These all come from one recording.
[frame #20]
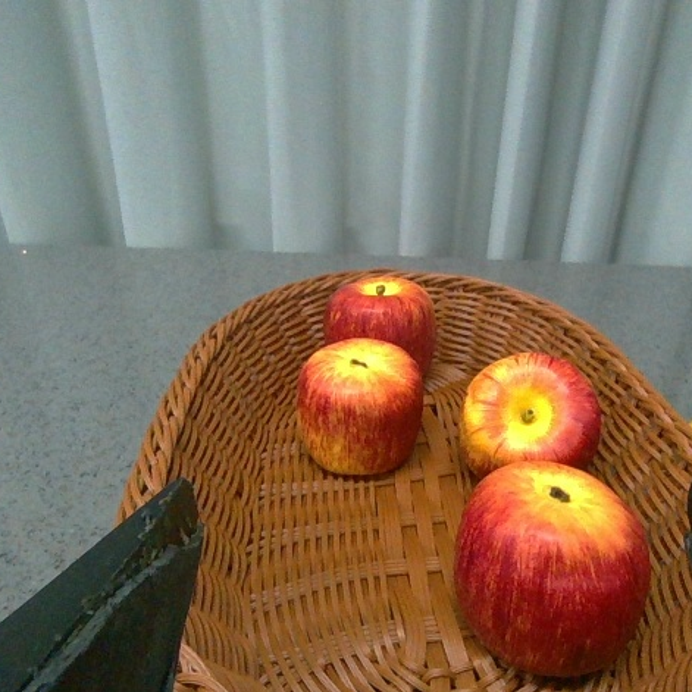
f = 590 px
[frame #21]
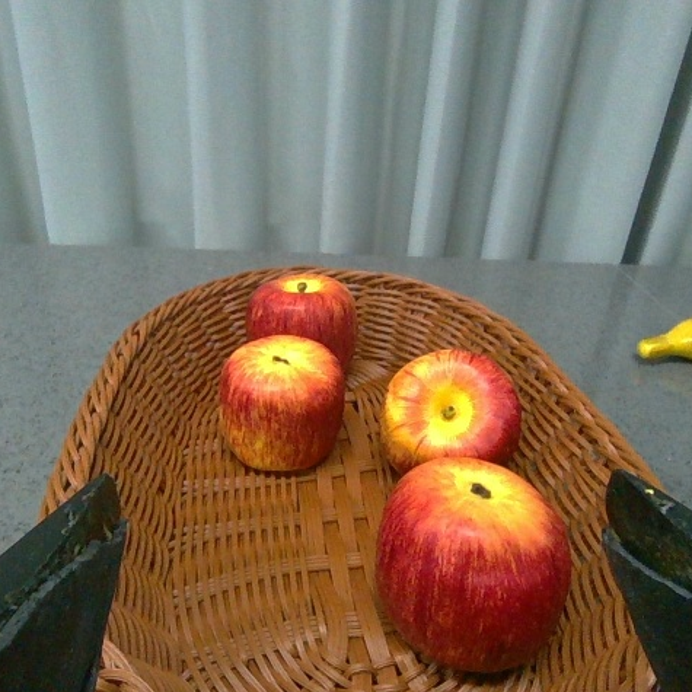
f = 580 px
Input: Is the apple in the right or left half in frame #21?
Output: right
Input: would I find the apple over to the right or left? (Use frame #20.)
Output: right
